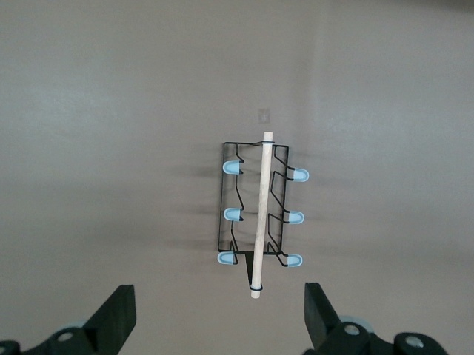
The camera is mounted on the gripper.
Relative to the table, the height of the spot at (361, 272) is 0 mm.
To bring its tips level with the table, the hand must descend 425 mm.
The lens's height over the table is 583 mm.
